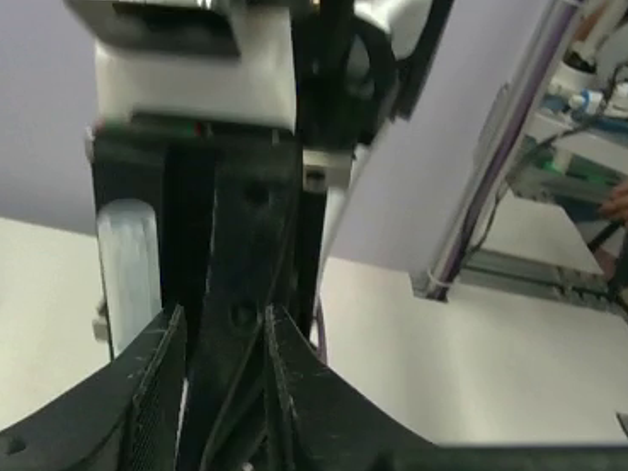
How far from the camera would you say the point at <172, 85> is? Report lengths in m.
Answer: 0.191 meters
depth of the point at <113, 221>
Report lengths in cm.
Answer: 18.5 centimeters
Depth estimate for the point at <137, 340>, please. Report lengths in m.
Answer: 0.116 meters
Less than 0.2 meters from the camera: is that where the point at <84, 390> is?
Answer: yep
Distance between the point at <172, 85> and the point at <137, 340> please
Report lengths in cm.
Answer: 9.8 centimeters
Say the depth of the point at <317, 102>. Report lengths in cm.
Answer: 29.5 centimeters
